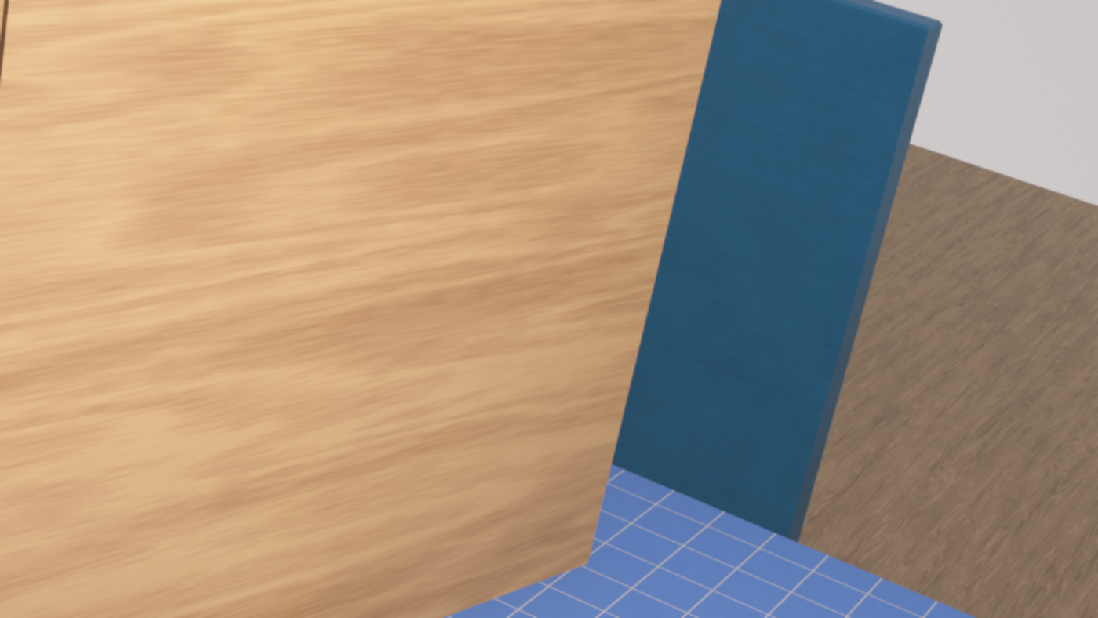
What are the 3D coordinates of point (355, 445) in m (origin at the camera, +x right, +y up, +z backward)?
(-0.111, -0.078, -1.158)

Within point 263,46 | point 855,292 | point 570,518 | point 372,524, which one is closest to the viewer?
point 263,46

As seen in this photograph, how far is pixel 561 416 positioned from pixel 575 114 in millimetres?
216

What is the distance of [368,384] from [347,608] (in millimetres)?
154

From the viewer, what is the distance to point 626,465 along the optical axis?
2608 mm

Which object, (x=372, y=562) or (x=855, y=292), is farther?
(x=855, y=292)

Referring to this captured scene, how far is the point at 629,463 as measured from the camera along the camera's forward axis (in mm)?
2605

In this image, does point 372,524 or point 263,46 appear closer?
point 263,46

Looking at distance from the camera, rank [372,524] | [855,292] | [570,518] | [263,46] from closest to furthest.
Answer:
[263,46], [372,524], [570,518], [855,292]

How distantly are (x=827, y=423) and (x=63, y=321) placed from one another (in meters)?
1.648

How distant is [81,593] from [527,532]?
1.195 feet

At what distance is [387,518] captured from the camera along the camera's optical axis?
3.964 ft

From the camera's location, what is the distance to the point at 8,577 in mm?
998

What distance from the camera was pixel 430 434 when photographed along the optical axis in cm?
120.6

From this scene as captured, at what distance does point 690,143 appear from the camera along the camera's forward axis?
8.051ft

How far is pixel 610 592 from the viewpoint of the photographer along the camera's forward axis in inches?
53.78

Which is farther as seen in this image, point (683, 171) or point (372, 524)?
point (683, 171)

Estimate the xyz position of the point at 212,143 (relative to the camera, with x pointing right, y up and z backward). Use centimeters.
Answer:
(-16.4, 8.0, -98.4)

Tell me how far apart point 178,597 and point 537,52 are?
36.1cm

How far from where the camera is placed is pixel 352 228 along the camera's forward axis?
1.083m

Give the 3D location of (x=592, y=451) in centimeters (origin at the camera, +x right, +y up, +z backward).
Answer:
(2.9, -9.5, -134.5)

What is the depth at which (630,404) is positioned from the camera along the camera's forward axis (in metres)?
2.582

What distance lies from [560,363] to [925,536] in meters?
2.256
